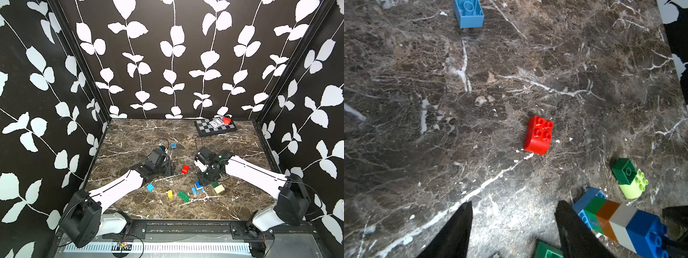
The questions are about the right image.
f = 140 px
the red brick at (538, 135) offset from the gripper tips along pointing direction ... 113 mm
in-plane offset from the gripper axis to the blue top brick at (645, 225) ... right by 142 mm, down by 72 mm
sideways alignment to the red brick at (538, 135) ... right by 37 mm
